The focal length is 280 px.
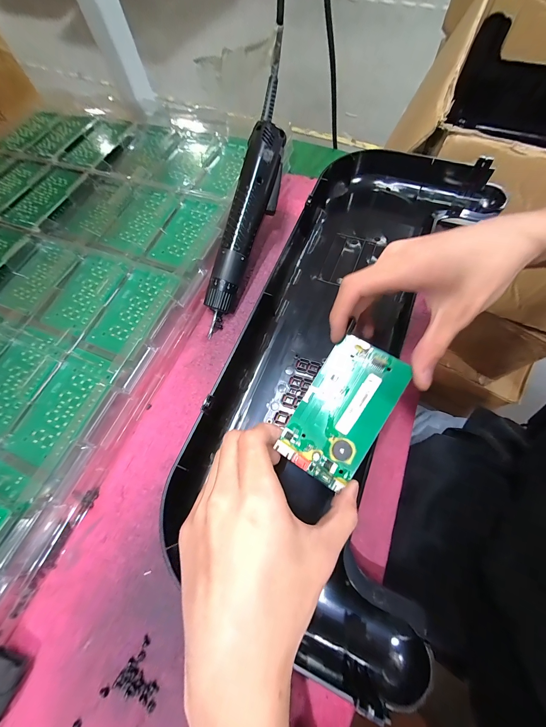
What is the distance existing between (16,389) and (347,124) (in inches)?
86.28

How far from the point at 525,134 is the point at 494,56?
0.201 meters

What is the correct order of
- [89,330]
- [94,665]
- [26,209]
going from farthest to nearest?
[26,209]
[89,330]
[94,665]

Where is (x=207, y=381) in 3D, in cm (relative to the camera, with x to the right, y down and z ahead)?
(-6.7, 1.8, 28.8)

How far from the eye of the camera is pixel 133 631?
214mm

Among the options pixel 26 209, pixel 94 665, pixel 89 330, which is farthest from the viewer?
pixel 26 209

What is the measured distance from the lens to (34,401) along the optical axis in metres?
0.266

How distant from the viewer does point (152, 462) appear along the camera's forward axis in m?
0.260

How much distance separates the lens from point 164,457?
26.0cm

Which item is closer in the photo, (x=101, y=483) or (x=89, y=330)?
(x=101, y=483)

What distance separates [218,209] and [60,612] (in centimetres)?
41.8

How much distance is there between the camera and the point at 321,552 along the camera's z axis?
0.160 metres

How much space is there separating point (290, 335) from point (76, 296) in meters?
0.244

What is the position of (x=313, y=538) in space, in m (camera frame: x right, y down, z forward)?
(0.024, 0.102, 0.164)

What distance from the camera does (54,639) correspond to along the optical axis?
0.703 feet

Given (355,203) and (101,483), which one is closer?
(101,483)

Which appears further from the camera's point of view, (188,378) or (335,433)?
(188,378)

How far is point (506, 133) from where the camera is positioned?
0.735m

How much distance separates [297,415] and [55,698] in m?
0.265

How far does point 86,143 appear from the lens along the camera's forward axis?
0.408 m

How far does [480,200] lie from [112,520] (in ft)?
1.706

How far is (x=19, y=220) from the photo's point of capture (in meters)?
0.355

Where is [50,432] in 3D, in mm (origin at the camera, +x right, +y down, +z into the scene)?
(-200, 62, 253)
